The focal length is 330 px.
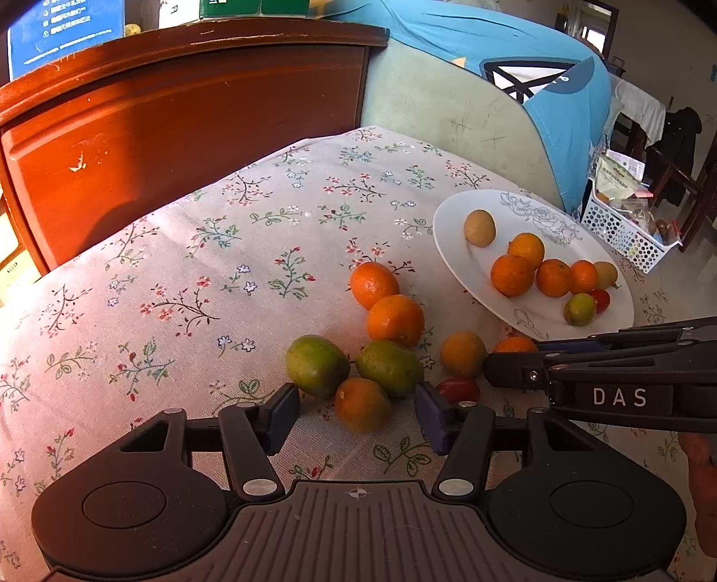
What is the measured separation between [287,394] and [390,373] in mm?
53

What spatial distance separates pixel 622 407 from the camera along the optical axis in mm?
80

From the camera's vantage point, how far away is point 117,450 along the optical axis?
0.061m

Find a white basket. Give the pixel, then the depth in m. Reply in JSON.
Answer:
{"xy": [627, 232], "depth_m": 0.893}

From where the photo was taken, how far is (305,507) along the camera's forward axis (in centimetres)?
5.2

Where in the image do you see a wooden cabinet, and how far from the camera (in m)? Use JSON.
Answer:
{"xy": [178, 134], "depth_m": 0.248}

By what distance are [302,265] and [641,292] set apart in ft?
1.153

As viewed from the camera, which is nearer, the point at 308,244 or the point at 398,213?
the point at 308,244

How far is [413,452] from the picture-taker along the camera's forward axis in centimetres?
15.3

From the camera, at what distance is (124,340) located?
172mm

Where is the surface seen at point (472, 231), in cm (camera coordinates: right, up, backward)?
(9.2, 6.3, -25.5)

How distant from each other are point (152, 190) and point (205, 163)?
63mm

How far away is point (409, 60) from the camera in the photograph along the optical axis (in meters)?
0.352

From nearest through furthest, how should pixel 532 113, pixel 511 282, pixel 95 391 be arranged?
pixel 95 391 < pixel 511 282 < pixel 532 113

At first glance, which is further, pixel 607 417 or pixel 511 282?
pixel 511 282

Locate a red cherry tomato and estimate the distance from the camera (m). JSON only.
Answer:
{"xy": [457, 389], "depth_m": 0.163}

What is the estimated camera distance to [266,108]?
1.009 feet

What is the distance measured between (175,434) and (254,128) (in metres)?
0.337

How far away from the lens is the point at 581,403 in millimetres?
96

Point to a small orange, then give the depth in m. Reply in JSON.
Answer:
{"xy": [361, 402], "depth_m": 0.148}

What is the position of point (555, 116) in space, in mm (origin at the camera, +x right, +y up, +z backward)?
(220, 217, -281)

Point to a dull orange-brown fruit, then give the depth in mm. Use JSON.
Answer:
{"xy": [463, 353], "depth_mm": 178}
